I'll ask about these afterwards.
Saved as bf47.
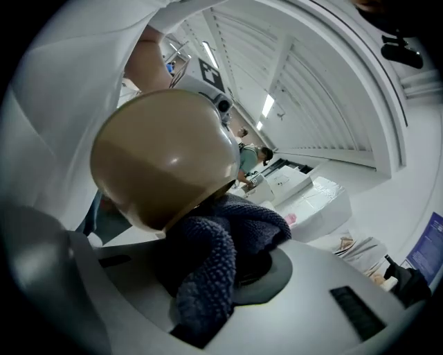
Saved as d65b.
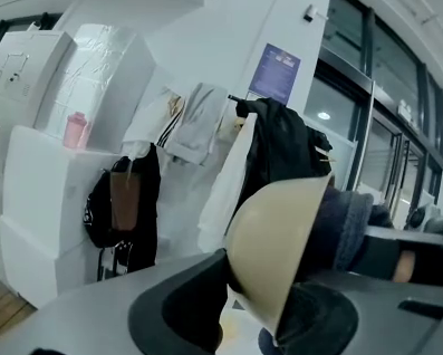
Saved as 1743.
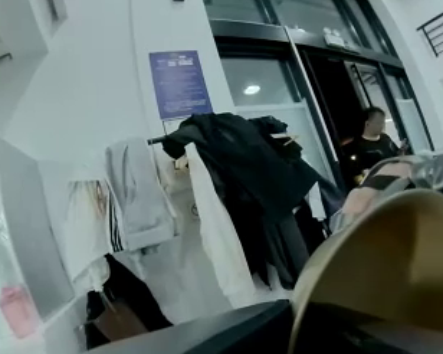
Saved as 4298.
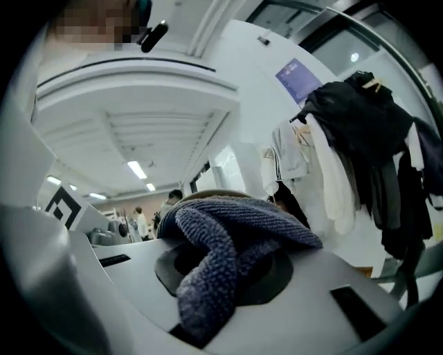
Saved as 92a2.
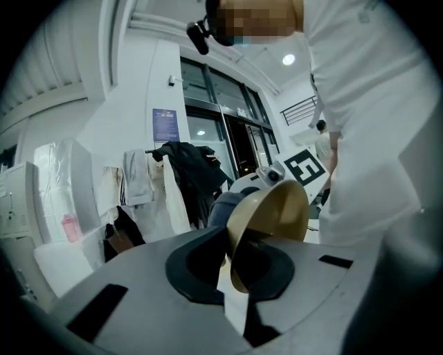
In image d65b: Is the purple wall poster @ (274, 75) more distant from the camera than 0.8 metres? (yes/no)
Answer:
yes
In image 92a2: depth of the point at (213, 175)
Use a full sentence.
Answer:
From where the picture was taken, the point at (213, 175) is about 0.86 metres away.
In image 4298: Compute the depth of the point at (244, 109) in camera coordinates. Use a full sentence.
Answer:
From the lens, the point at (244, 109) is about 1.27 metres away.
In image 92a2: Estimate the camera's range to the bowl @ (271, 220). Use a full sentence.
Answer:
The estimated depth of the bowl @ (271, 220) from the camera is 0.12 metres.
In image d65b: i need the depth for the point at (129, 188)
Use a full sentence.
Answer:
Along the camera's viewing axis, the point at (129, 188) is 0.74 metres out.
